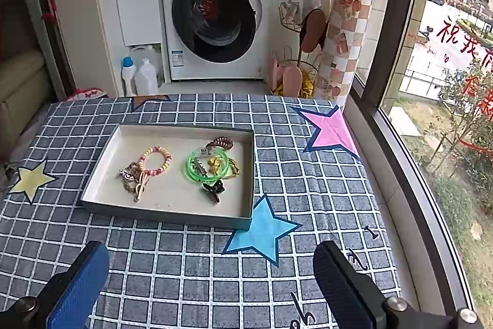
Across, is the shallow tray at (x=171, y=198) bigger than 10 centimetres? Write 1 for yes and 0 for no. 1
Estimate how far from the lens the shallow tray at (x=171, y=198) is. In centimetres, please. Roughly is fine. about 49 centimetres
